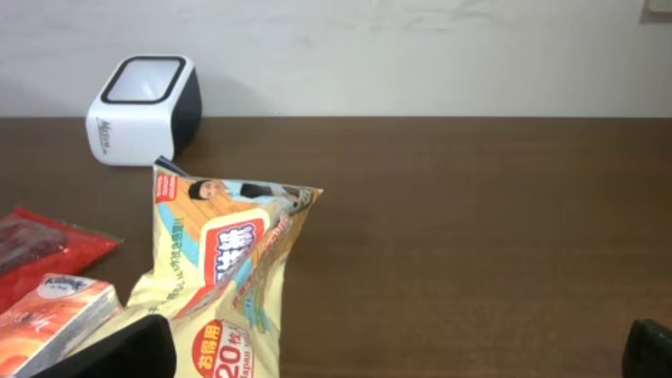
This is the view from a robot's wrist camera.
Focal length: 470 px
How far should I advance the hand so its fingertips are level with the yellow snack bag @ x=230, y=222?
A) 8.5 in B) 5.1 in
Answer:
A
Which way must you shift to be aligned with the yellow snack bag @ x=230, y=222: left or right?
A) right B) left
Answer:
B
